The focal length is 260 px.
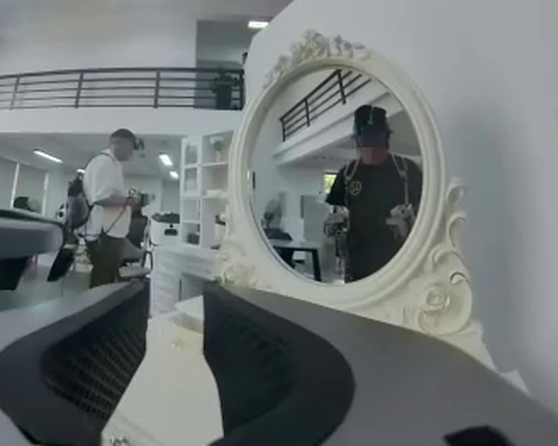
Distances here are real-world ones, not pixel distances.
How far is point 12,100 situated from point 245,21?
4730 mm

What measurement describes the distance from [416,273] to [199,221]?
207.9 cm

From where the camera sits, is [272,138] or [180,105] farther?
[180,105]

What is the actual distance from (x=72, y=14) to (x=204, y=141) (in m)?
4.45

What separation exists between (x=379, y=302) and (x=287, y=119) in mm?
540

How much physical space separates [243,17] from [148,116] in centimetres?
273.6

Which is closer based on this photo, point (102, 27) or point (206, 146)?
point (206, 146)

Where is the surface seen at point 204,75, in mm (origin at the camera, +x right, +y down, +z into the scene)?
(-1128, -2439, 3688)

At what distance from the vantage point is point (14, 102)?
2.52m

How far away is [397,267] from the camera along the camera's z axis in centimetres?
59.0

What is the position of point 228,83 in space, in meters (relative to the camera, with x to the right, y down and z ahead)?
(-0.722, -2.232, 3.725)

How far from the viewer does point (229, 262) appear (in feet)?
2.55

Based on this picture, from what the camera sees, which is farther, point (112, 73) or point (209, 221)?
point (112, 73)

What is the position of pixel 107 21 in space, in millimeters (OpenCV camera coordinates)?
(-2950, -3694, 3033)

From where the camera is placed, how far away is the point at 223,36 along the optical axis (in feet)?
12.62

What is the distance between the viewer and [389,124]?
0.64 m

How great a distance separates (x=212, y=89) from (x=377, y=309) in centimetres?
402.3

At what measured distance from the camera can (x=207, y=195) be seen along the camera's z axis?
2.26 metres

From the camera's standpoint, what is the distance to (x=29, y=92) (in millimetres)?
2622

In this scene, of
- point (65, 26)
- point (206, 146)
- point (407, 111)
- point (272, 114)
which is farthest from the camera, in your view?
point (65, 26)

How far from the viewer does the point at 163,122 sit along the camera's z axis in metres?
3.51

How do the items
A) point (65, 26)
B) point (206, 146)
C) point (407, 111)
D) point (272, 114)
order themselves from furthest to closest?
point (65, 26) > point (206, 146) > point (272, 114) > point (407, 111)

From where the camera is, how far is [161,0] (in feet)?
10.57
